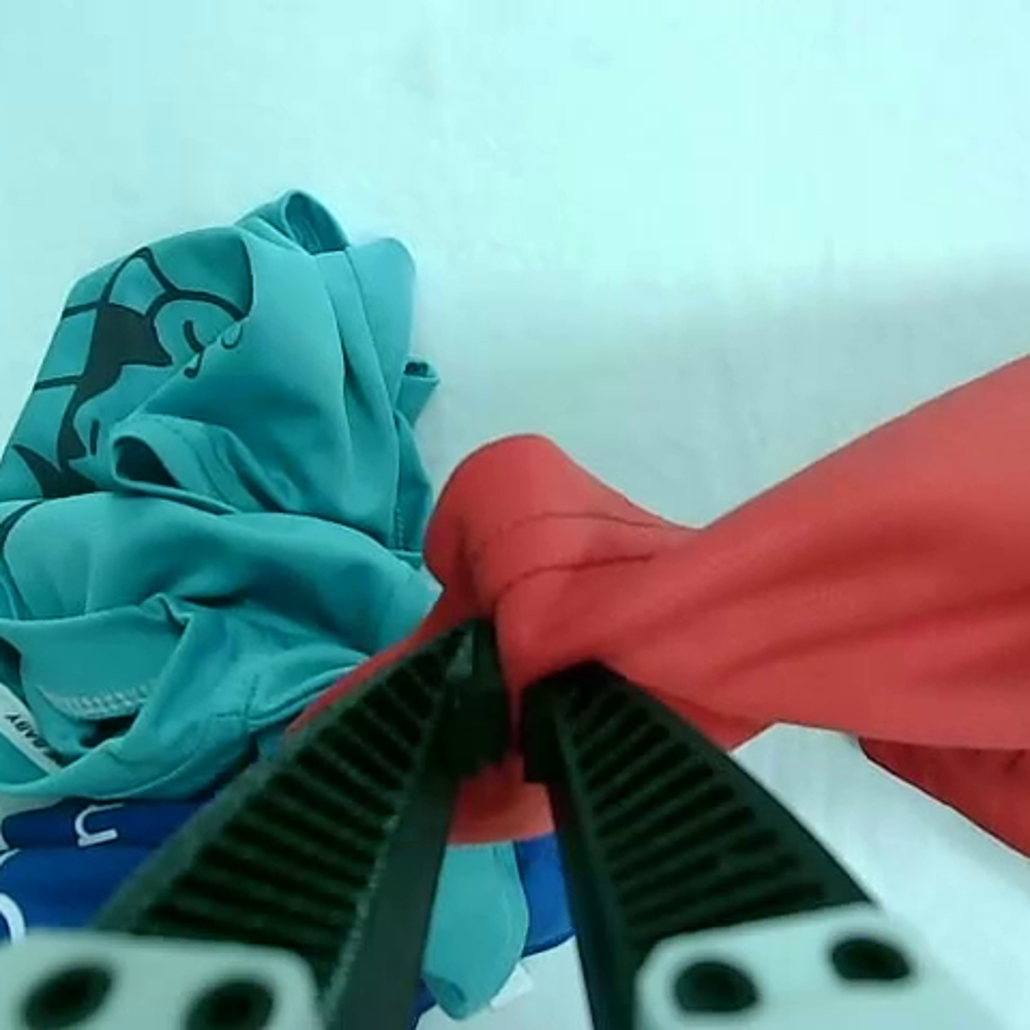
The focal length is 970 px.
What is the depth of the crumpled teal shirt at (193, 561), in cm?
24.6
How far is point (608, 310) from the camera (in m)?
0.270
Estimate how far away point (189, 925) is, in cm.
8.1
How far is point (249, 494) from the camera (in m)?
0.251
